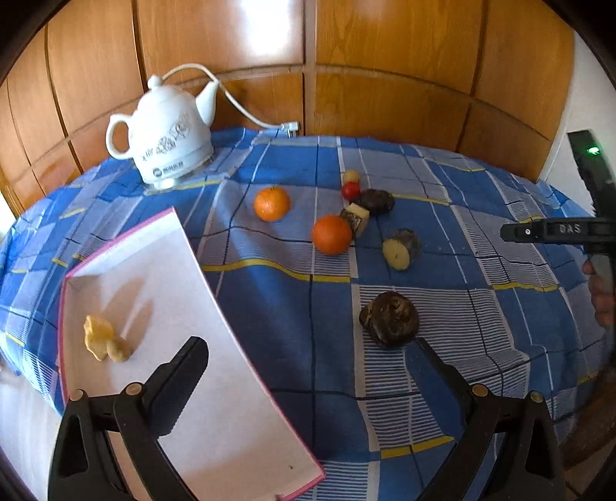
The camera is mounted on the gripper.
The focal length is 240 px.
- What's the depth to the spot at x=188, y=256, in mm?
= 227
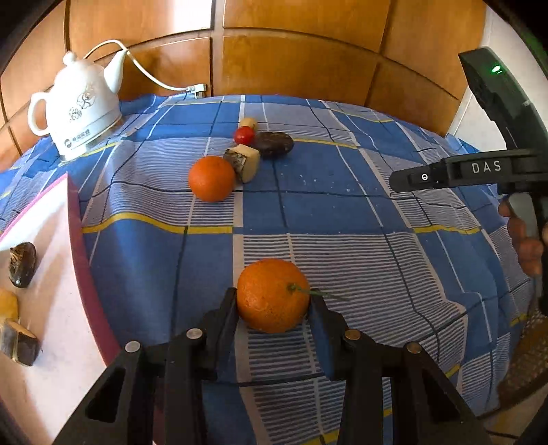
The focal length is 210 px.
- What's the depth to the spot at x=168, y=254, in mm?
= 130
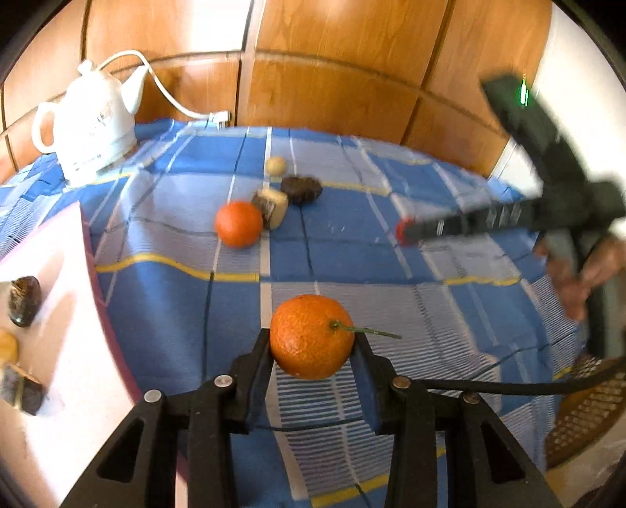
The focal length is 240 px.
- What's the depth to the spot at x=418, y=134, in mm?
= 468
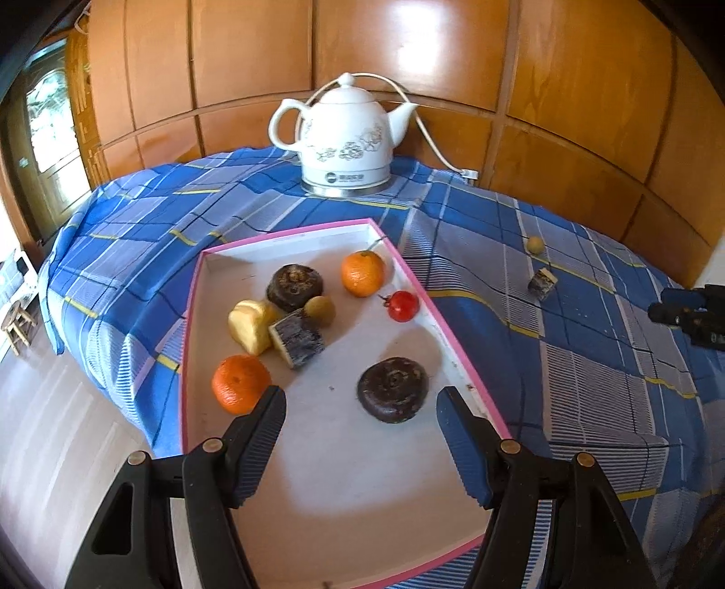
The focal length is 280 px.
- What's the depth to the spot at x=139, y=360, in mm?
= 186
